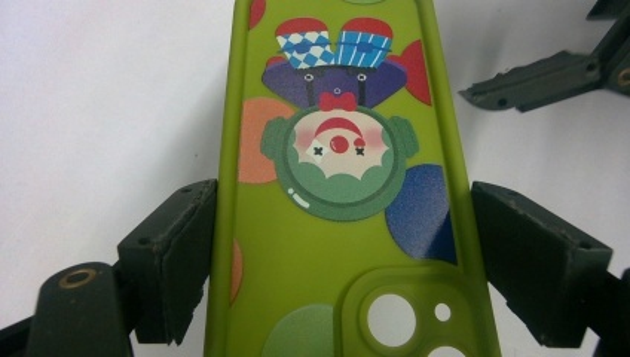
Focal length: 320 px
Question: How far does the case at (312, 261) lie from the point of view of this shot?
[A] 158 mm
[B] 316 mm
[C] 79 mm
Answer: [C] 79 mm

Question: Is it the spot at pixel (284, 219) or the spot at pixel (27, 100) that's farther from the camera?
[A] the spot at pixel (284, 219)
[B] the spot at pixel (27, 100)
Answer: [B] the spot at pixel (27, 100)

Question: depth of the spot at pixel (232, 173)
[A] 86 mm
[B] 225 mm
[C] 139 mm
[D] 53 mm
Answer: [A] 86 mm

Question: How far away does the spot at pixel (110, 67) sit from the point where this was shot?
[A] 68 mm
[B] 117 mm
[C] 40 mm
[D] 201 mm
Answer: [D] 201 mm

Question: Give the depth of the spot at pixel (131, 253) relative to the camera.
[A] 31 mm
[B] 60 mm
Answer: [B] 60 mm

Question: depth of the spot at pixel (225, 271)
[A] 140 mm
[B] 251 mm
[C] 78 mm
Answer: [C] 78 mm

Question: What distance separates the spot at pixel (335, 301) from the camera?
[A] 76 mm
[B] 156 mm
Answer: [A] 76 mm

